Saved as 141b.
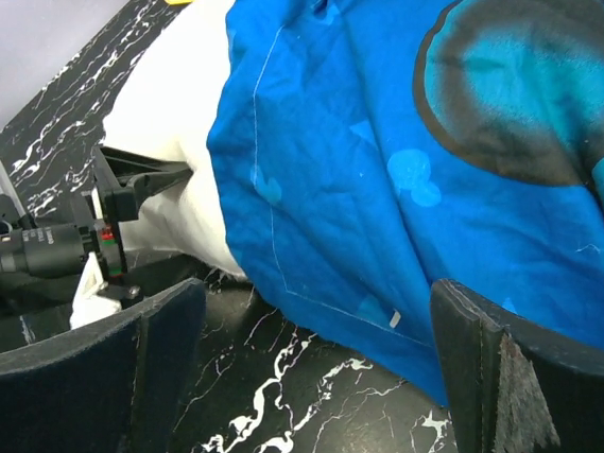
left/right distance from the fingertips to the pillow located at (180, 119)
10.7 cm left
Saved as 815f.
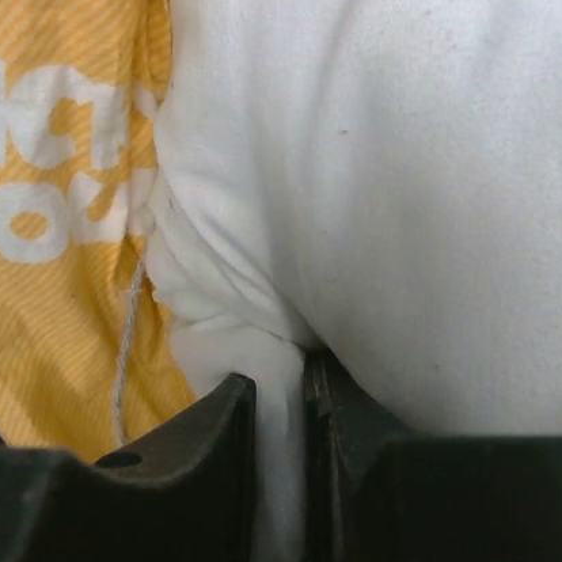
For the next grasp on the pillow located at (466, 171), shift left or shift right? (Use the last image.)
right
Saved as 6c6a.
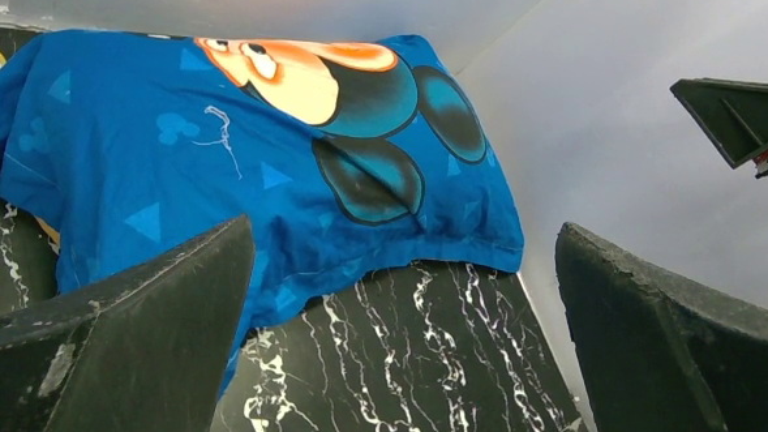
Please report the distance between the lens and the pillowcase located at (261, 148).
about 51.1 cm
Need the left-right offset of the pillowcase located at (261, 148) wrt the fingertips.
14.7 cm left
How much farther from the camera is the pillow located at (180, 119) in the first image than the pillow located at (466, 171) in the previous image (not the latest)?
22.0 cm
